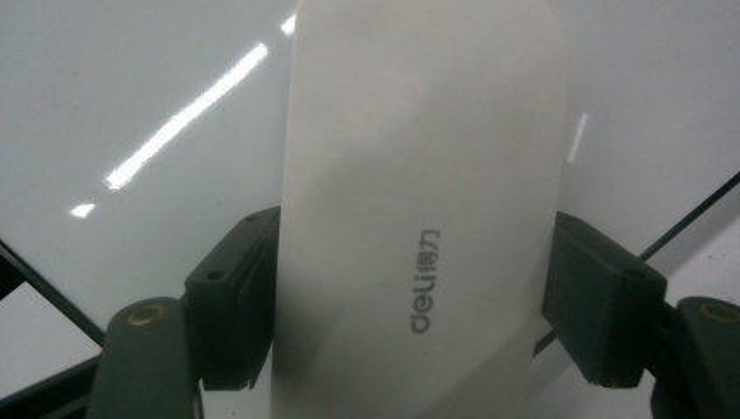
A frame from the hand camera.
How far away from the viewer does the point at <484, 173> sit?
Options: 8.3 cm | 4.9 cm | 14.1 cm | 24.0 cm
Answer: 8.3 cm
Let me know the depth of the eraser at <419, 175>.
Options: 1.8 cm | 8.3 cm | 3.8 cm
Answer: 8.3 cm
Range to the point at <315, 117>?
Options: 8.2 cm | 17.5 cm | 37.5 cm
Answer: 8.2 cm
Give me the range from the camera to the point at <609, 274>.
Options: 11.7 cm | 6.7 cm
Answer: 6.7 cm
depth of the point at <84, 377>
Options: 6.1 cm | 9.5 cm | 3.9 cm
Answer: 6.1 cm
